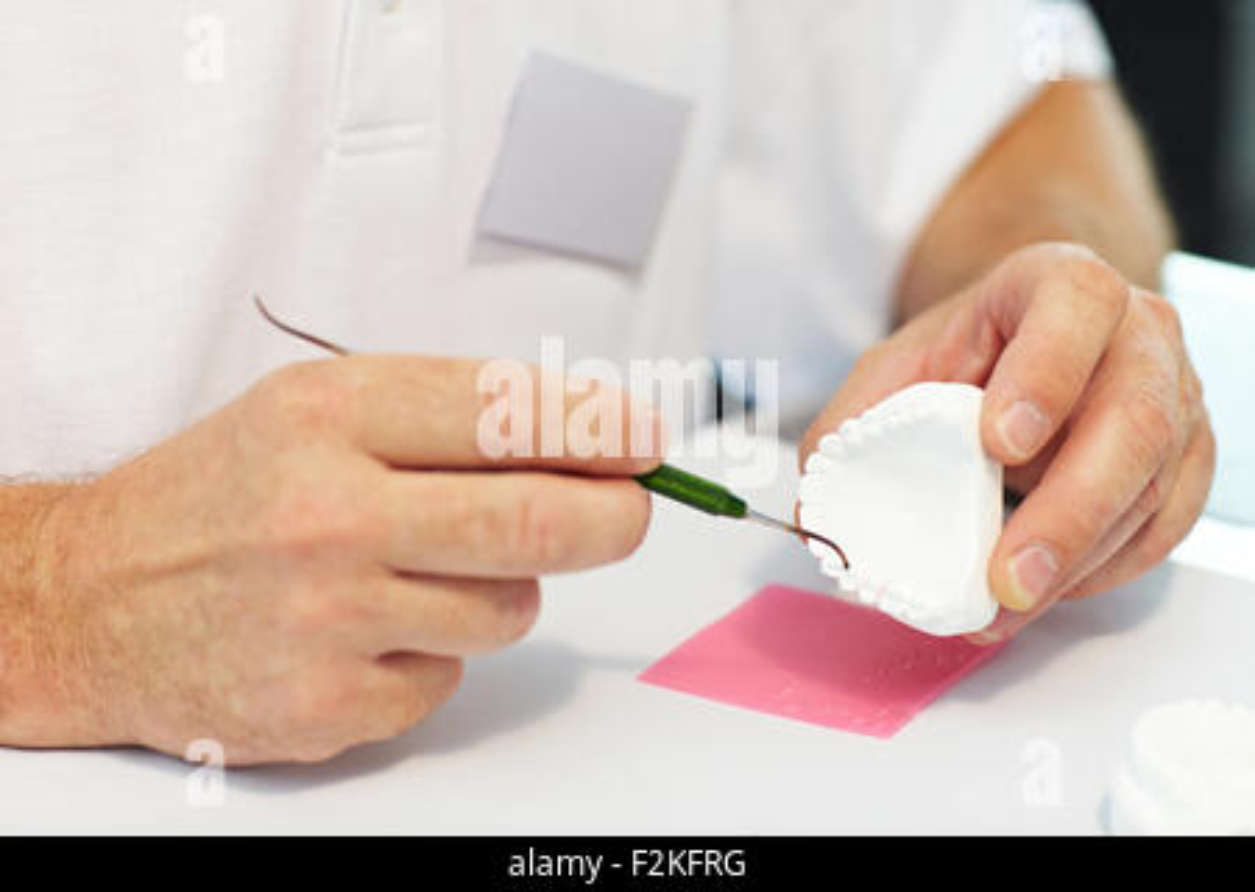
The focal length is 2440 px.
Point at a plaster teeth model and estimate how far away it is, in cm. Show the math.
Location: (910, 508)
Edges: (893, 397), (932, 634)
Apparent size = sqrt((932 - 893)**2 + (634 - 397)**2) = 240 px
Real size ~ 6.3 cm
Distance from the camera = focal length * real size / apparent size = 2440 * 6.3 / 240 = 64.0 cm
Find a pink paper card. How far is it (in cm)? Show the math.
Location: (818, 662)
Edges: (645, 670), (988, 659)
Apparent size = sqrt((988 - 645)**2 + (670 - 659)**2) = 343 px
Real size ~ 9.6 cm
Distance from the camera = focal length * real size / apparent size = 2440 * 9.6 / 343 = 68.3 cm
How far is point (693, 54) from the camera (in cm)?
91.9
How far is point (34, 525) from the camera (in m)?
0.649
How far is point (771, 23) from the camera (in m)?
1.000
